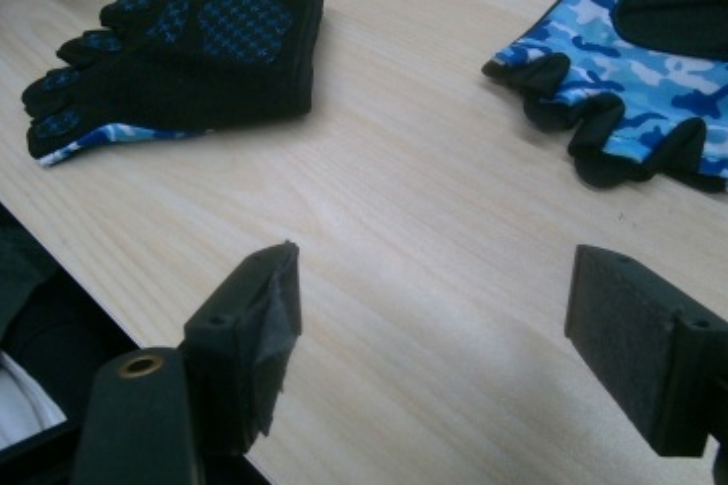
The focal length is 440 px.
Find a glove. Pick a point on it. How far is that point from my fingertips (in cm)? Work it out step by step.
Where the fingertips would meet: pixel (427, 276), depth ~ 11.2 cm
Glove: pixel (193, 67), depth ~ 17.0 cm
Ahead = object depth - fingertip depth = 17.0 - 11.2 = 5.8 cm
Right of the fingertips ~ -8.7 cm
Down from the fingertips ~ -7.7 cm
Total distance = sqrt(ahead**2 + right**2 + down**2) = sqrt(5.8**2 + (-8.7)**2 + (-7.7)**2) = 13.0 cm
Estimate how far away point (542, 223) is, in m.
0.141
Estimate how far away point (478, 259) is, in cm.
13.7
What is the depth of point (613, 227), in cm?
13.8
